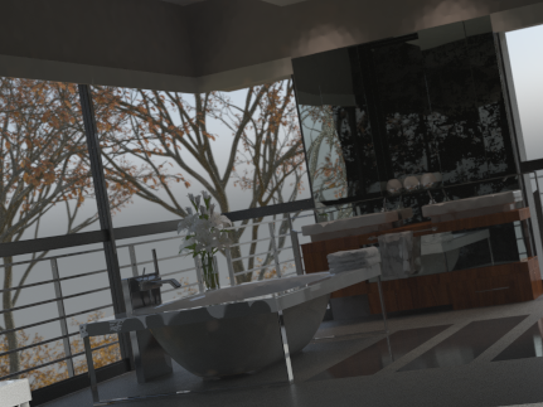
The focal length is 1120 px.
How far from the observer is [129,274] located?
5400 mm

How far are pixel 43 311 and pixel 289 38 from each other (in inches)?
73.1

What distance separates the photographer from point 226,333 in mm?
5211

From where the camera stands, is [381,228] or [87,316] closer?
[381,228]

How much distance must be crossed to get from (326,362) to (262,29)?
1529 millimetres

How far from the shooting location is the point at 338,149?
4946mm

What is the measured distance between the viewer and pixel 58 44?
18.0 ft

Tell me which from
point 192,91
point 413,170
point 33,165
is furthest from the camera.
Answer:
point 33,165

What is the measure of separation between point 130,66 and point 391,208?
1452mm

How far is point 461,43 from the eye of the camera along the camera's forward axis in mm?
4703

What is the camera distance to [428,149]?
15.7ft

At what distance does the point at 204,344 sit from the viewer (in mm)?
5259

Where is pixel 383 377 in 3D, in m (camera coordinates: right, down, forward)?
(0.49, 0.76, 4.92)

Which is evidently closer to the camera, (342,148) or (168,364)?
(342,148)

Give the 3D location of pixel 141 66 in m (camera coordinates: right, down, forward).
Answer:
(-0.61, -0.65, 5.32)

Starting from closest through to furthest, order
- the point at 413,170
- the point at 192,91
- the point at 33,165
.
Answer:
the point at 413,170, the point at 192,91, the point at 33,165

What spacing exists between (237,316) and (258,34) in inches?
51.1

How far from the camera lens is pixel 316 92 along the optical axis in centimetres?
498

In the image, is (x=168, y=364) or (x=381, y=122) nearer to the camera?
(x=381, y=122)

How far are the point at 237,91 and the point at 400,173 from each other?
0.86 m

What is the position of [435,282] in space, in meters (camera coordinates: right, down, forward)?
(0.71, 0.34, 4.80)

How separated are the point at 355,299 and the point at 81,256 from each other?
56.1 inches

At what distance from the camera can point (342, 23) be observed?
16.1ft
